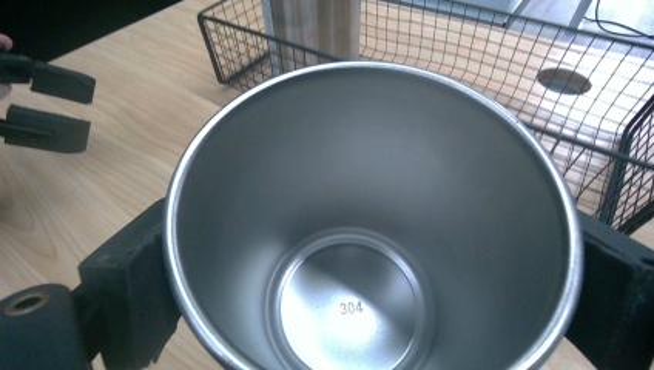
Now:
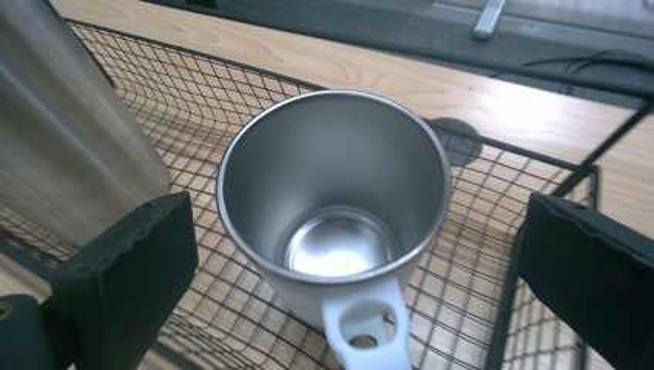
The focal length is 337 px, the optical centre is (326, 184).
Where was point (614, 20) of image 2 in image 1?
out of view
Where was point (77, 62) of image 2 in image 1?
out of view
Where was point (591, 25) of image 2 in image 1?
out of view
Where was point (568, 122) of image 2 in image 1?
out of view
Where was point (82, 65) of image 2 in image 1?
out of view
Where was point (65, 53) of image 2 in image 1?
out of view
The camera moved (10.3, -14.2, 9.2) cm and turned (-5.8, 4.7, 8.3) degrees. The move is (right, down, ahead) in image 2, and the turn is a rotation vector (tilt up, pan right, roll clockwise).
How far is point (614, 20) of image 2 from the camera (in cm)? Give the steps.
Match in image 1: out of view, so can't triangulate
Estimated depth ≈ 131.6 cm
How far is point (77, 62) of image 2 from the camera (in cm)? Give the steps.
Match in image 1: out of view, so can't triangulate
Estimated depth ≈ 16.6 cm
